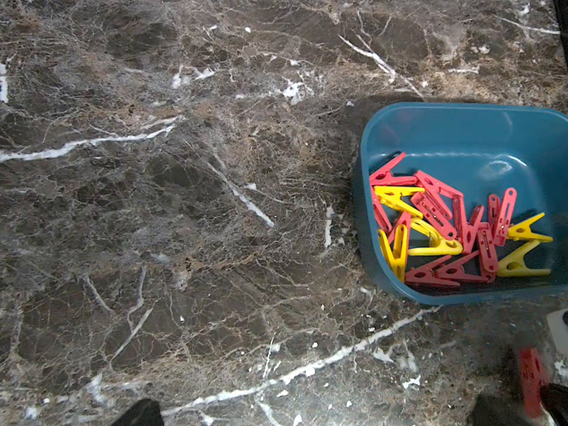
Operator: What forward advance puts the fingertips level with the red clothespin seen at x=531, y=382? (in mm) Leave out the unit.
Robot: 139
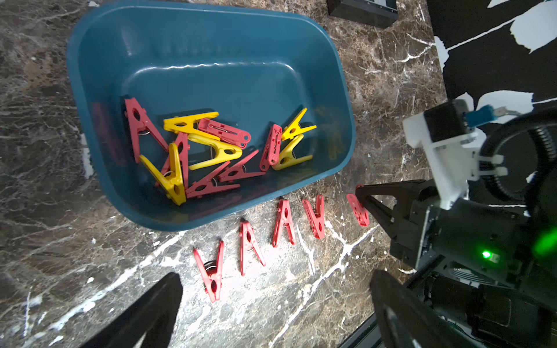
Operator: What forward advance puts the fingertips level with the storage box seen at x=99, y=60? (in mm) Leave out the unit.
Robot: 107
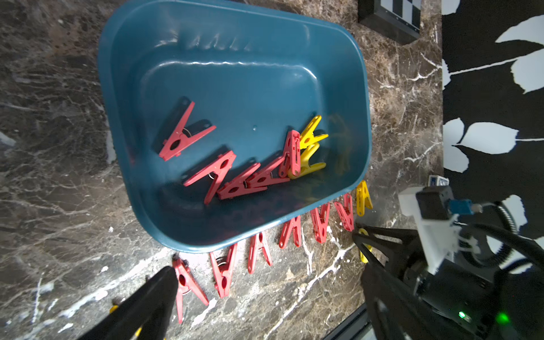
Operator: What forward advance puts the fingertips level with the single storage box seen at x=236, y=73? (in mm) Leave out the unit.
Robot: 164
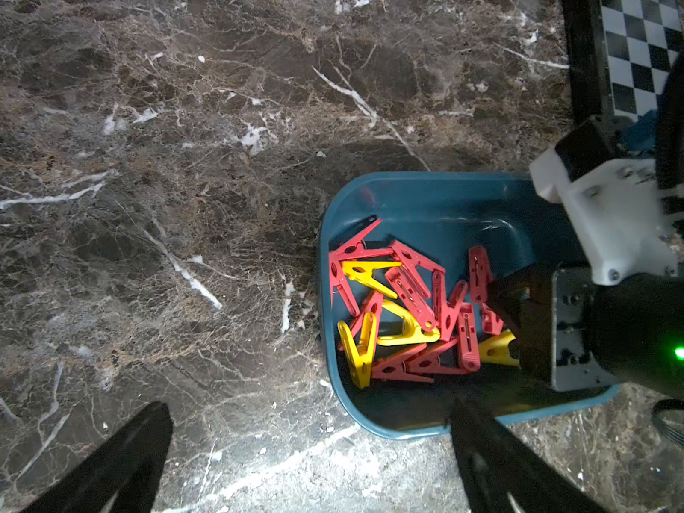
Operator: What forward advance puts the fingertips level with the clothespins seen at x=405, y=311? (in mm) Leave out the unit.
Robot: 133
